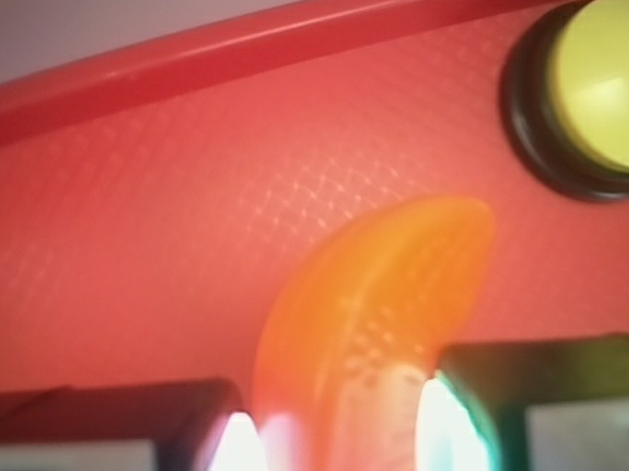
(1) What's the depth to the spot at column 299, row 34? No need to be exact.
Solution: ~19 centimeters.
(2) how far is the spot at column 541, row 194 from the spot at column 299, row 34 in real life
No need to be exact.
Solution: ~12 centimeters.
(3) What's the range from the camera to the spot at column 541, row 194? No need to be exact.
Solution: ~20 centimeters.
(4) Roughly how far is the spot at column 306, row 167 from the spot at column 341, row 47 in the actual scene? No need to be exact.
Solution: ~5 centimeters.
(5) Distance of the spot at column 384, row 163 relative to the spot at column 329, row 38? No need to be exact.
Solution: ~6 centimeters.
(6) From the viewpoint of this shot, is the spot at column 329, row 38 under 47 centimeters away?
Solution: Yes.
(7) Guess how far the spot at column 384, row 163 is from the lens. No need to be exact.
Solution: ~20 centimeters.
